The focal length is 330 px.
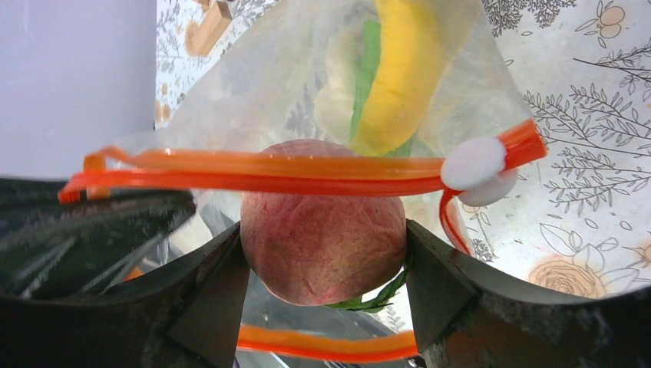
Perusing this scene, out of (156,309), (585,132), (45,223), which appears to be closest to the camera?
(156,309)

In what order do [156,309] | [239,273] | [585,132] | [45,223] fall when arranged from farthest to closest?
[585,132] → [239,273] → [45,223] → [156,309]

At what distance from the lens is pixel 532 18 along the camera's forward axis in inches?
8.05

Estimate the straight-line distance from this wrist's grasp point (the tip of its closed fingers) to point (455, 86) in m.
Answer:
0.154

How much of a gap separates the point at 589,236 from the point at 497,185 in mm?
150

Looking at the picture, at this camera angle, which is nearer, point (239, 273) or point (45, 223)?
point (45, 223)

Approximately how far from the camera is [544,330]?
0.163 ft

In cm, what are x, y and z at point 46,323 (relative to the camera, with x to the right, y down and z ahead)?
(-3.8, 1.8, 4.4)

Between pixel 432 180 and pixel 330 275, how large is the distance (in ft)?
0.148

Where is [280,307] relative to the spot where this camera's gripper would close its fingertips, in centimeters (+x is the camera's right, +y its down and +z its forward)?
(-5.8, 12.8, 25.7)

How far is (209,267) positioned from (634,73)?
0.233m

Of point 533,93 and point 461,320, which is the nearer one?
point 461,320

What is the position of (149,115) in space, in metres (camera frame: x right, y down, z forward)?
(-0.355, -0.144, 0.653)

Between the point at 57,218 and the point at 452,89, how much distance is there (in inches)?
9.13

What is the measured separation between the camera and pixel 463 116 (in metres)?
0.234

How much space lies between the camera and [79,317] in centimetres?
4.6

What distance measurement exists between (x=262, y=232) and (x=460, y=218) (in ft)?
0.602

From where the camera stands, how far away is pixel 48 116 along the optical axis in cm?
53.9

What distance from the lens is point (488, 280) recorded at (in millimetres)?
79

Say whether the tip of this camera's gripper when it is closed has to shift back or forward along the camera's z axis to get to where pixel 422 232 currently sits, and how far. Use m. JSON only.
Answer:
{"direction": "back", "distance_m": 0.023}

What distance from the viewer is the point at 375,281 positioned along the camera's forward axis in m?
0.113

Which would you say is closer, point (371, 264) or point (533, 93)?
point (371, 264)

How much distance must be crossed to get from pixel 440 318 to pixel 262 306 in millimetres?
371

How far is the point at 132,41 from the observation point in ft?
1.929

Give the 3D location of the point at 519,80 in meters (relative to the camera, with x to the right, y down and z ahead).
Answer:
(0.124, -0.070, 0.214)

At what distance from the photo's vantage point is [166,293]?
7.2 centimetres

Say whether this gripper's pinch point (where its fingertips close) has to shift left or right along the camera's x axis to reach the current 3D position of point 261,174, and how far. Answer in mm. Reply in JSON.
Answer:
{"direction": "left", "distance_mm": 19}
